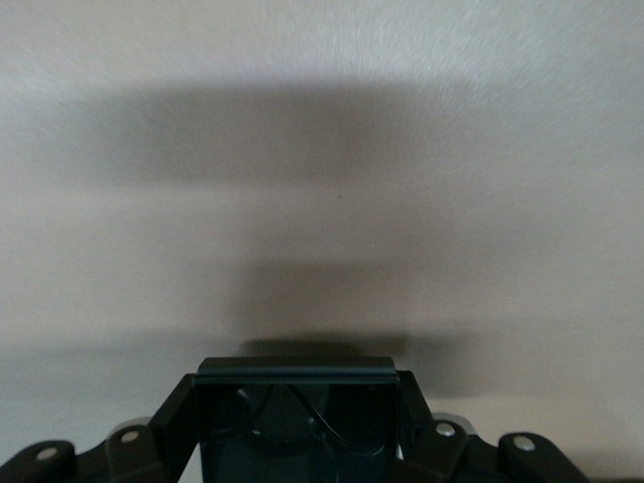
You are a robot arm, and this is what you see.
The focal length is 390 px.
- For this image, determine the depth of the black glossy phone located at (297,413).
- about 14.1cm
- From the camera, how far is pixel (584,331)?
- about 14.6cm
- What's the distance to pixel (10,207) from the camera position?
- about 14.4cm
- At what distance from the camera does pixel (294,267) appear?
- about 14.6cm
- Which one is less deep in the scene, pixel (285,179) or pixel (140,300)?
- pixel (285,179)
